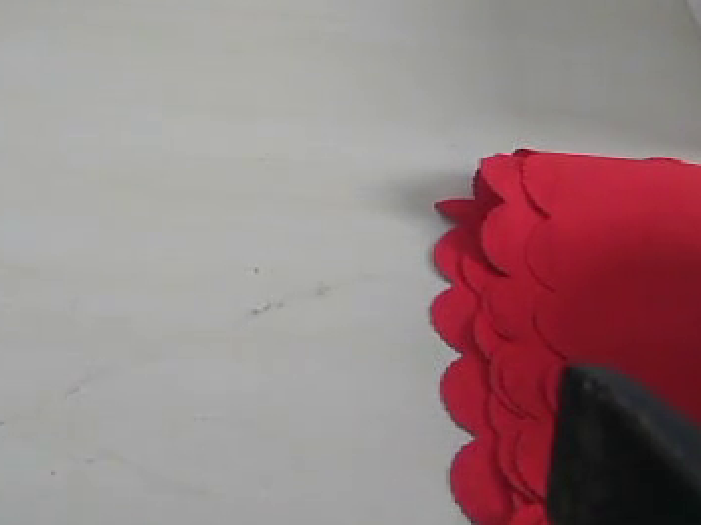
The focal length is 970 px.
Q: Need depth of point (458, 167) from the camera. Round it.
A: 44 cm
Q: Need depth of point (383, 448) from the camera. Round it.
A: 32 cm
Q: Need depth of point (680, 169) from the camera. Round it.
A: 44 cm
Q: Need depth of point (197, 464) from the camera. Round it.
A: 31 cm
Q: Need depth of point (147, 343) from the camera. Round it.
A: 34 cm
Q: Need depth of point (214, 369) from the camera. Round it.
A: 34 cm
